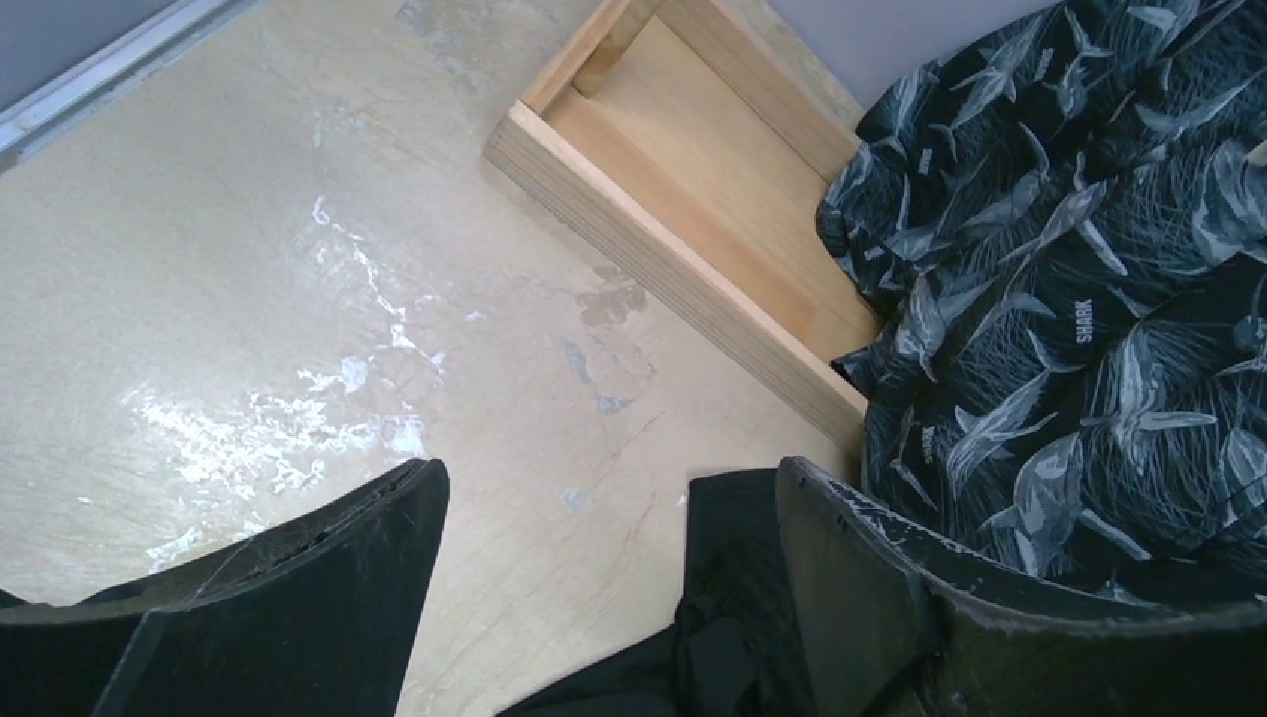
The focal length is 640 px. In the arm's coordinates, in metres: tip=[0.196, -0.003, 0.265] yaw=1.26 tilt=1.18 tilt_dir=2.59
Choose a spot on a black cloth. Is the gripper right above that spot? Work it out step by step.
Black cloth: pixel (714, 668)
Spot straight below the gripper: (400, 519)
Error right in the picture ≈ 0.208 m
Error up in the picture ≈ -0.091 m
Picture right, in the arm's axes = (cos(yaw), sin(yaw)) = (cos(1.26), sin(1.26)) = (0.306, 0.952)
Picture up, in the arm's axes = (-sin(yaw), cos(yaw)) = (-0.952, 0.306)
Move = error right * picture right + error up * picture up = 0.208 * (0.306, 0.952) + (-0.091) * (-0.952, 0.306) = (0.150, 0.170) m
Goal = tip + move = (0.196, -0.003) + (0.150, 0.170) = (0.346, 0.167) m
Distance to move = sqrt(0.150^2 + 0.170^2) = 0.227 m
Lined up (within 0.02 m)? 0.227 >= 0.02, so no
